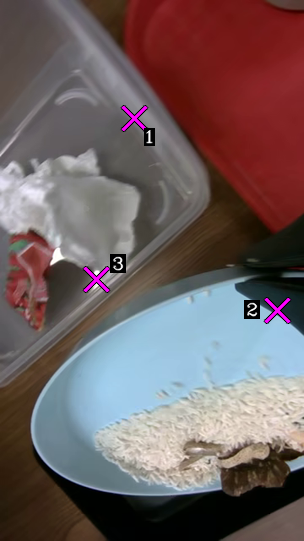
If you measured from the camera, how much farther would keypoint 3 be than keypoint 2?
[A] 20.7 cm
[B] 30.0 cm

[A] 20.7 cm

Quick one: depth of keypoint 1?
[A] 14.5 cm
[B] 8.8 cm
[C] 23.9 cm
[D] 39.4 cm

[C] 23.9 cm

